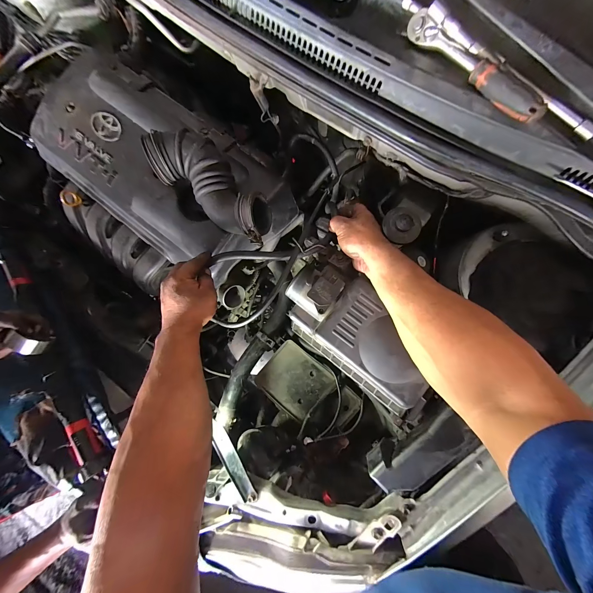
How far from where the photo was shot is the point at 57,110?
1.802ft

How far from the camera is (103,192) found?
0.536 meters

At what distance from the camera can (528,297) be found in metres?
0.371

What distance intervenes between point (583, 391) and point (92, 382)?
83.4 centimetres

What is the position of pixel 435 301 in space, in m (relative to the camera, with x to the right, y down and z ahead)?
(0.167, 0.006, 0.299)

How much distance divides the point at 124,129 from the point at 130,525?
66.8 cm

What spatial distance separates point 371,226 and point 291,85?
0.749 ft

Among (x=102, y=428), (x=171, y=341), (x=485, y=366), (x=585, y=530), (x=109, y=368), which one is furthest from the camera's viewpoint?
(x=109, y=368)

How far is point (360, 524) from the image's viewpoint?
1.362 feet

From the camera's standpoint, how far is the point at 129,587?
0.678ft

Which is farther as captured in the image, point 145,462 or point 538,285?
point 538,285

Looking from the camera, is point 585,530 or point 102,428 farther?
point 102,428

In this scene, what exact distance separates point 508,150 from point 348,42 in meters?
0.241

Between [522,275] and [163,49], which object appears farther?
[163,49]

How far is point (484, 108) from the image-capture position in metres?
0.295

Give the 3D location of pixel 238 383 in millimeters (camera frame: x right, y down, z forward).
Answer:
(-134, 200, 571)

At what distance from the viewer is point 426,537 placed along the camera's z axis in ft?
1.189

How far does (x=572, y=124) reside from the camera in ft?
0.960

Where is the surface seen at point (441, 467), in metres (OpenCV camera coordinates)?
(0.222, 0.260, 0.380)

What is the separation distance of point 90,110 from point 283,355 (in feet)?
2.304

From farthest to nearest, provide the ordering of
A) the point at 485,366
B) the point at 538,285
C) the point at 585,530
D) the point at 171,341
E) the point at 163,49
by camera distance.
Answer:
the point at 163,49 → the point at 538,285 → the point at 171,341 → the point at 485,366 → the point at 585,530

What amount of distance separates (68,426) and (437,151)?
2.476 ft

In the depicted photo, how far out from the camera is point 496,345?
251mm
